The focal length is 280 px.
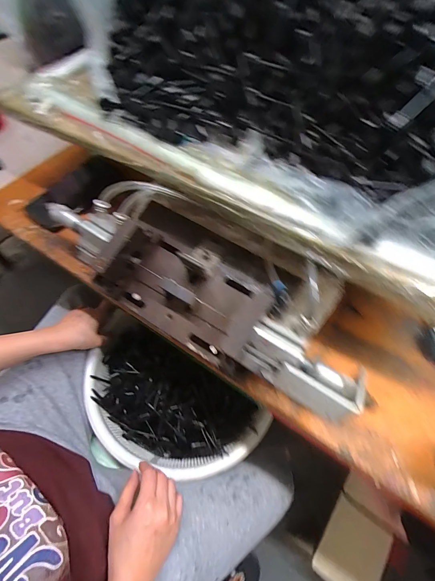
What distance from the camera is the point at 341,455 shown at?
1.047ft

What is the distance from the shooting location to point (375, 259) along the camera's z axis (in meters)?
0.27

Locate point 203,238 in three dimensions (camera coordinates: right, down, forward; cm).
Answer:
(-1.9, -7.1, 38.7)

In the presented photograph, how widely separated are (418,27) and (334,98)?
3.53 inches

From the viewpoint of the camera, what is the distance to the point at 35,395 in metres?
0.45

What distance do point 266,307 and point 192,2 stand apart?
0.37m

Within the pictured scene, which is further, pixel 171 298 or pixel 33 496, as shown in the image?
pixel 171 298

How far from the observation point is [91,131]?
0.35m

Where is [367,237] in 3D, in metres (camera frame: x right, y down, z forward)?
(0.140, -0.050, 0.264)

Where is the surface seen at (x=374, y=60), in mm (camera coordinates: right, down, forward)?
(173, -252, 311)

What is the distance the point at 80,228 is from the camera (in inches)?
13.72

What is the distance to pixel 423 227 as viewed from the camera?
0.764 ft

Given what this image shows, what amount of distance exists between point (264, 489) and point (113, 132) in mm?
573

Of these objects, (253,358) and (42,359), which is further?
(42,359)

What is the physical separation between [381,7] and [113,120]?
1.070 feet

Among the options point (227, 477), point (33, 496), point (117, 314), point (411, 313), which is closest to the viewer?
point (33, 496)

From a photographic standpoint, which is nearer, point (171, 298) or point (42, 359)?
point (171, 298)

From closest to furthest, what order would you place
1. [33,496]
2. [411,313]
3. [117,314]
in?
[33,496]
[411,313]
[117,314]

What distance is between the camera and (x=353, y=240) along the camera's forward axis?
0.27m

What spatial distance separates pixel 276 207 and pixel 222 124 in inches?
5.38

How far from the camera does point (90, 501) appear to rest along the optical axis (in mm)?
350

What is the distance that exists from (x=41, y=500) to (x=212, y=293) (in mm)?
270

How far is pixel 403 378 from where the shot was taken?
1.208 ft
